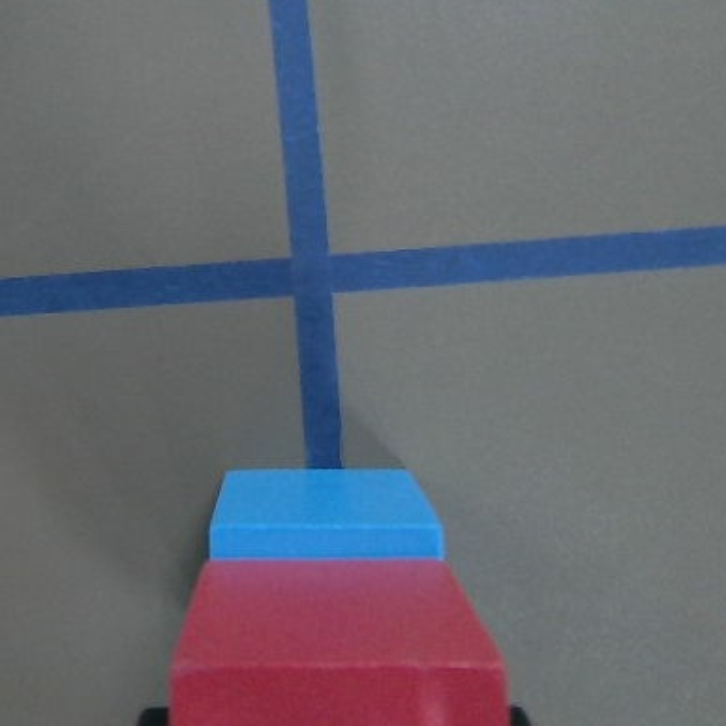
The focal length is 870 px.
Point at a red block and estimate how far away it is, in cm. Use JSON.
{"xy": [289, 642], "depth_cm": 14.1}
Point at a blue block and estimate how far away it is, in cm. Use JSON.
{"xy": [276, 514], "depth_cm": 18.5}
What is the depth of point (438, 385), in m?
0.23
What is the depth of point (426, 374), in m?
0.23
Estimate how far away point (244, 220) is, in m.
0.23
